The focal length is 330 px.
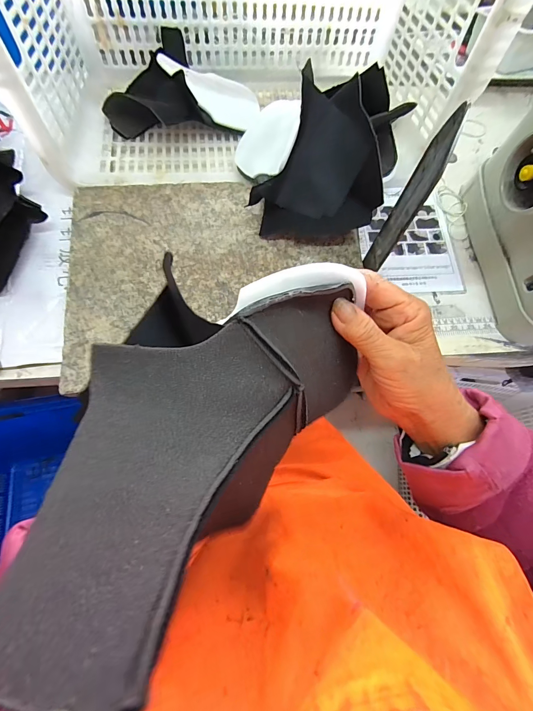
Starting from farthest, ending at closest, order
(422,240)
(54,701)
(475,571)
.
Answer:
(422,240) → (475,571) → (54,701)

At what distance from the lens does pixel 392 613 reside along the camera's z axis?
0.19 metres

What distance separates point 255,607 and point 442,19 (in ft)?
2.29

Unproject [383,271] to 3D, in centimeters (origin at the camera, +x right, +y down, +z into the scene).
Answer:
(17.5, -12.6, 49.2)

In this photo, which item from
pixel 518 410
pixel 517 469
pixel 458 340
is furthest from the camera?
pixel 518 410

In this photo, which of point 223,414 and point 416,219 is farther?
point 416,219

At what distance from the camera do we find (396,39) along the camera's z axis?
0.53 m

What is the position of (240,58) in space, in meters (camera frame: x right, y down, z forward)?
(-0.044, -0.499, 0.550)

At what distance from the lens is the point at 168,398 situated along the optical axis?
186 mm

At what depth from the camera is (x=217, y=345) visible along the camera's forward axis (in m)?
0.19

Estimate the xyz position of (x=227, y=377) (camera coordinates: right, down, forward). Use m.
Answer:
(-0.023, 0.013, 0.191)

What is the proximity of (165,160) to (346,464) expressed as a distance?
1.742ft

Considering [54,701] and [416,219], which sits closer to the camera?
[54,701]

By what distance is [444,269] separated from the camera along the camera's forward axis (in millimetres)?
497

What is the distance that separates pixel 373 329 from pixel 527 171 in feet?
0.96

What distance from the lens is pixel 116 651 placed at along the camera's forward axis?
100mm

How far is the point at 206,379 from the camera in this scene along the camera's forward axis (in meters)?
0.19

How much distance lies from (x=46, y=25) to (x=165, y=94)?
15.9 cm

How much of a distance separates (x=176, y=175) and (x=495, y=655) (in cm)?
58.8

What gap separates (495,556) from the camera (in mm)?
188

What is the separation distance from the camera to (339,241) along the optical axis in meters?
0.47

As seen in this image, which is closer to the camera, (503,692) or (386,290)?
(503,692)

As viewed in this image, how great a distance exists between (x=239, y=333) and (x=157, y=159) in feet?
1.48
